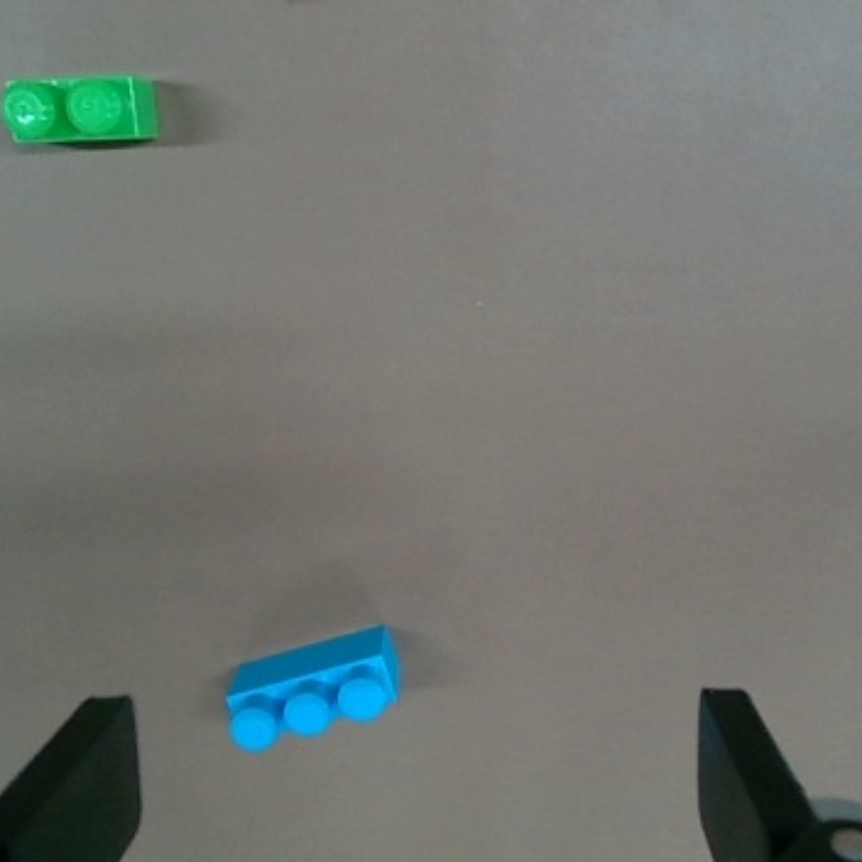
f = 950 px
The approach depth from the fingertips to the blue brick at <297, 689> is about 367 mm.
The along-axis distance from the fingertips to the glossy green stud brick at <86, 108> works out to 312 mm.
The glossy green stud brick at <86, 108> lies to the gripper's left.
Measured sideways from the fingers, the position of the blue brick at <297, 689> is 97 mm left.
In end-effector coordinates, the vertical delta from the gripper's pointing axis to the glossy green stud brick at <86, 108> is 154 mm up.
